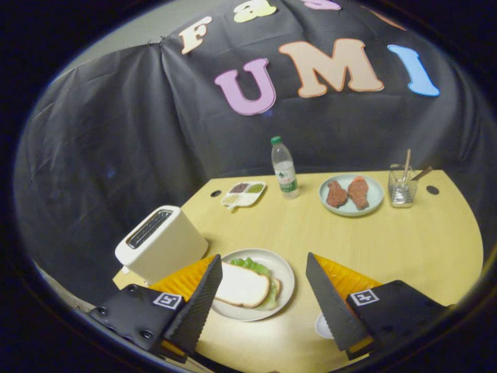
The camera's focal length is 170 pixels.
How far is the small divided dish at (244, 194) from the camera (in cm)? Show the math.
Physical span ≈ 16.3 cm
Edges: (222, 197), (263, 192)
Span in pixels = √((263 − 222)² + (197 − 192)²) = 41 px
Distance = focal length × physical span ÷ span in pixels = 170 × 16.3 ÷ 41 = 67.6 cm
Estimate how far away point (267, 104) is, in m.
0.593
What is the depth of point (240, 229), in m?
0.492
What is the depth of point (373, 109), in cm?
44.7
